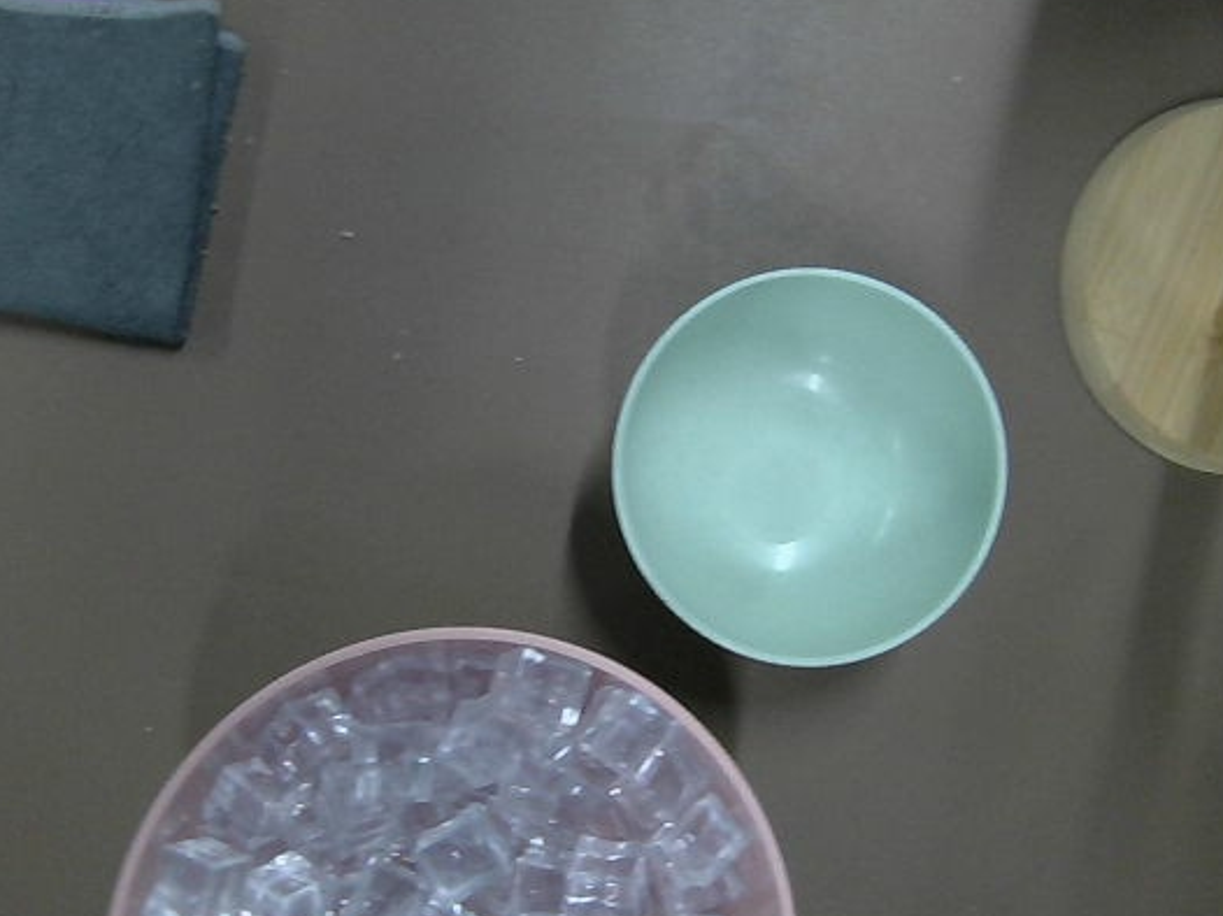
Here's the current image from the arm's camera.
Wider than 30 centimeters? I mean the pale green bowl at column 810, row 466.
no
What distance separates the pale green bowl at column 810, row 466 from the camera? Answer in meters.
0.410 meters
